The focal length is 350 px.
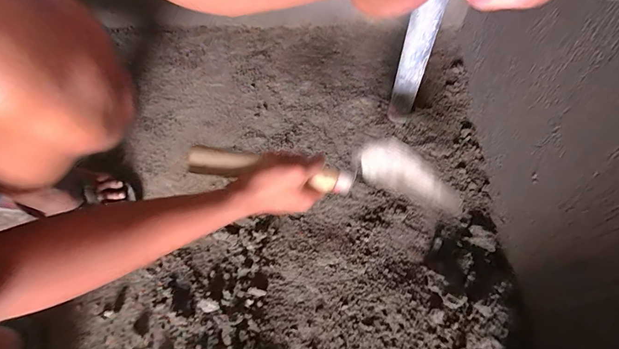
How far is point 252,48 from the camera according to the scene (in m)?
0.784

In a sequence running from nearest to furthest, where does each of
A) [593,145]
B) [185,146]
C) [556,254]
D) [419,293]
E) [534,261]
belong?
[593,145], [556,254], [534,261], [419,293], [185,146]

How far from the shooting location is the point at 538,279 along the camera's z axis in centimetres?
44.0

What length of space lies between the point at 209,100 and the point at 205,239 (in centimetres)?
29.7

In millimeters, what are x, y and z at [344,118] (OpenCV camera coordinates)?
(70, -111, 686)

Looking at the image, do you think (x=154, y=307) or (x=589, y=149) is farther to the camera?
(x=154, y=307)

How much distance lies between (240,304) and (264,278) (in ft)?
0.173

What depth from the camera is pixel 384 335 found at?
1.663 ft

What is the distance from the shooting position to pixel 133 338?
53.3cm

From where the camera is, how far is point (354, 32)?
0.770 m

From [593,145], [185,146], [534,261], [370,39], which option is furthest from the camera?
[370,39]

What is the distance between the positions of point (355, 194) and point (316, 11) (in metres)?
0.457

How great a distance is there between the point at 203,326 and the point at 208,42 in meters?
0.603

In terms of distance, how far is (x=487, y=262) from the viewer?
1.772 ft

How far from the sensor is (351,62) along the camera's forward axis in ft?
2.454

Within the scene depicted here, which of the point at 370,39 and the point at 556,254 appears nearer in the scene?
the point at 556,254

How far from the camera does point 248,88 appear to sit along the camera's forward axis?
28.96 inches

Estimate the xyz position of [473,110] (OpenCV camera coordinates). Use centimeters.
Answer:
(32.4, -12.5, 66.2)

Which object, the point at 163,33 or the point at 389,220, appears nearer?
the point at 389,220

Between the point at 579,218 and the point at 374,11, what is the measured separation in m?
0.384

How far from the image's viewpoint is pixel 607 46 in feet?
1.084

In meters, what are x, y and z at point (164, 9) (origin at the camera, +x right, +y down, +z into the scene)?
(-0.336, -0.385, 0.821)

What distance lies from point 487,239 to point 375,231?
0.597 ft
